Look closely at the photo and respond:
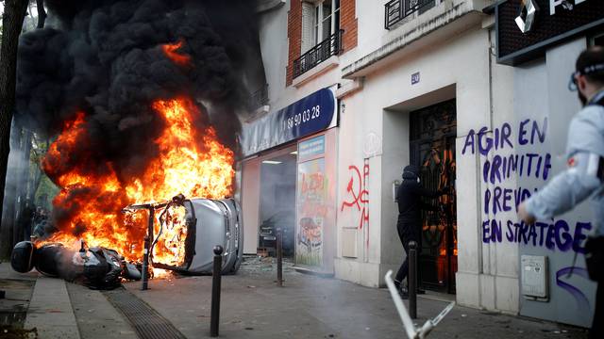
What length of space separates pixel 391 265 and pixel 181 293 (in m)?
3.46

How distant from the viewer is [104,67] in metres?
12.9

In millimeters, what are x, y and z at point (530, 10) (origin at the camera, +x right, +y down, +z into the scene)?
(2546, -1769, 5457)

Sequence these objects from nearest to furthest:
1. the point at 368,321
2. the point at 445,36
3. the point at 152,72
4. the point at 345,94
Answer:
the point at 368,321, the point at 445,36, the point at 345,94, the point at 152,72

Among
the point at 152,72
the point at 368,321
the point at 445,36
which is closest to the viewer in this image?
the point at 368,321

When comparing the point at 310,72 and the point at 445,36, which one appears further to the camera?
the point at 310,72

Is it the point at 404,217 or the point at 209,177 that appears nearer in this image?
the point at 404,217

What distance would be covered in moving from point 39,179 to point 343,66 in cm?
1609

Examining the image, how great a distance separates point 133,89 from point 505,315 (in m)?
9.52

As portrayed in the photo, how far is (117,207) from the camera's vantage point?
11.6 metres

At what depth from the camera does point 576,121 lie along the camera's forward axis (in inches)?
84.7

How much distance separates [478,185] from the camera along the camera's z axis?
6.43m

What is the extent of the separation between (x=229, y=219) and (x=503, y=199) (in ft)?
16.9

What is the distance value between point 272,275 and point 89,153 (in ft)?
18.8

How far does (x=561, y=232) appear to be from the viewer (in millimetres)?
5184

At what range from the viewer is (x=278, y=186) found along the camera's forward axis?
50.2 feet

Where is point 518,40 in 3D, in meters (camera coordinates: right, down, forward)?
(2.50, -1.49, 5.66)

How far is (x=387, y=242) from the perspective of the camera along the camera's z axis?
27.4 feet

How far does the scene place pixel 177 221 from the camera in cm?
941

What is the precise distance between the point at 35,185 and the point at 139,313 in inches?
604

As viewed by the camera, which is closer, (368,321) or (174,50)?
(368,321)

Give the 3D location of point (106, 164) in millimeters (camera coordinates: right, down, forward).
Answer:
(-4988, -132, 12492)

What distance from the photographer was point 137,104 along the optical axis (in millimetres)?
11852
